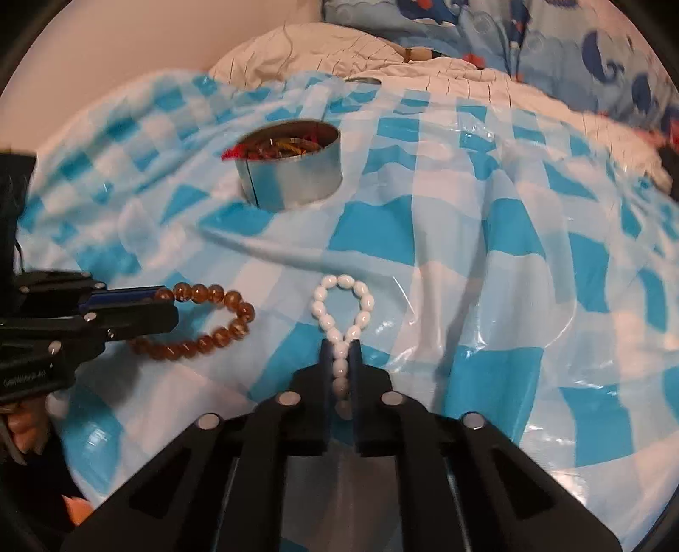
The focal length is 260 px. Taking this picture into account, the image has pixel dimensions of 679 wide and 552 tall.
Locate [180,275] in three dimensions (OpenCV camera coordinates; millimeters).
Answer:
(-122, -7, 172)

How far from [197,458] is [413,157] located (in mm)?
282

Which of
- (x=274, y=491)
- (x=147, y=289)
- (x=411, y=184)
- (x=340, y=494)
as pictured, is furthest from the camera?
(x=411, y=184)

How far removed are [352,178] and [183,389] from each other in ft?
0.70

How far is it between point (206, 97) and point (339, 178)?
1.427 ft

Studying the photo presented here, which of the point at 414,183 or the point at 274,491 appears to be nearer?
the point at 274,491

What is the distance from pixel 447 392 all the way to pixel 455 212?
0.409 ft

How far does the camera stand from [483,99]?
0.43 m

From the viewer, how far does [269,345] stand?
133 millimetres

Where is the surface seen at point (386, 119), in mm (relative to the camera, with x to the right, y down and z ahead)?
(64, -232, 310)

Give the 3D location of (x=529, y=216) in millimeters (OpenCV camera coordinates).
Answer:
(130, -47, 141)

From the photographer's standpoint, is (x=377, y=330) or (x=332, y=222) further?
(x=332, y=222)

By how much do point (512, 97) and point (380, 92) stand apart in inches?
13.86

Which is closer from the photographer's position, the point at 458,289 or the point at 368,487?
the point at 368,487

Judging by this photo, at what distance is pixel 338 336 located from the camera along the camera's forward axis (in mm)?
132

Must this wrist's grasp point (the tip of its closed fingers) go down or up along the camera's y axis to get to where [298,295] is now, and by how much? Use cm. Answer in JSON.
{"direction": "up", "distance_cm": 3.0}

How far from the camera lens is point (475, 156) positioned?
0.21 metres

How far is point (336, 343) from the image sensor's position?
0.13 meters

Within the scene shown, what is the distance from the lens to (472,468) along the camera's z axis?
0.161 ft

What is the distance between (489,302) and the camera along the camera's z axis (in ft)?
0.36

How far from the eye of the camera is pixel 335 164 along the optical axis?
0.21 meters

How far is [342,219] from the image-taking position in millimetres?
182

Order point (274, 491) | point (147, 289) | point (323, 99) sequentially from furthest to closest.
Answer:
point (323, 99), point (147, 289), point (274, 491)

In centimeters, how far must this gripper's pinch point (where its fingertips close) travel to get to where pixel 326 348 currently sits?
1.8

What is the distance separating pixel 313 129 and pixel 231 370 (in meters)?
0.23

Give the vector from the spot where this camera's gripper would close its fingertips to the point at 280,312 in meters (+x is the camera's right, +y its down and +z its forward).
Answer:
(-0.036, -0.020, 0.018)

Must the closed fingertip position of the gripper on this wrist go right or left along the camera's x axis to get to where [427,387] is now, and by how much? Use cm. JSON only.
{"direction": "right", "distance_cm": 3.9}
